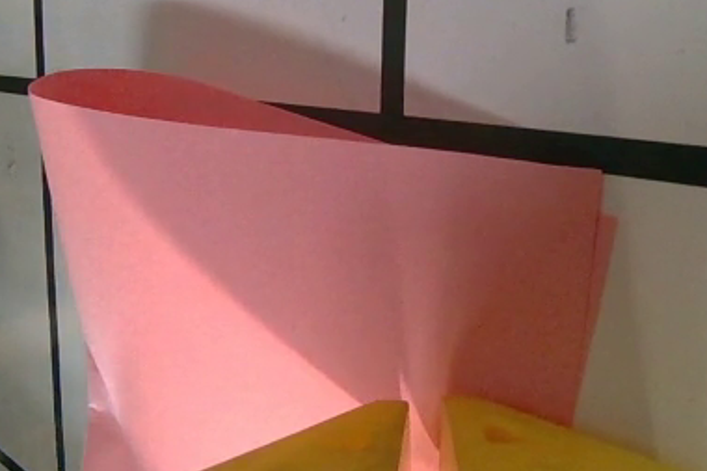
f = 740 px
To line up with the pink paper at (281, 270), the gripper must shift left.
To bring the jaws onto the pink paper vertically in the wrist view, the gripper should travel 1.2 cm up.
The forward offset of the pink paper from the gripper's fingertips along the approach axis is 1.9 cm.
